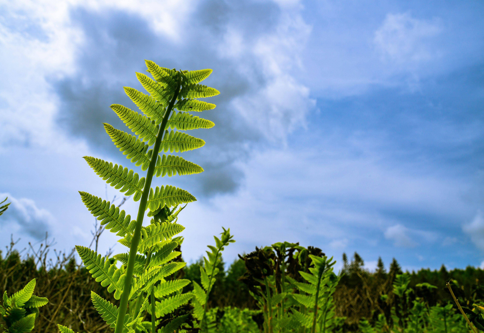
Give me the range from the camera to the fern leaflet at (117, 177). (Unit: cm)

35.0 centimetres

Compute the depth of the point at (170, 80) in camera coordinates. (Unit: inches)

15.2 inches

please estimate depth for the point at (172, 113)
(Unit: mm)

395 millimetres

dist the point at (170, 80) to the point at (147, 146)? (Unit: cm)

8.1 centimetres

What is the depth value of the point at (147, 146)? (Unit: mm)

372 millimetres

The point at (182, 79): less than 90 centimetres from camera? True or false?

True

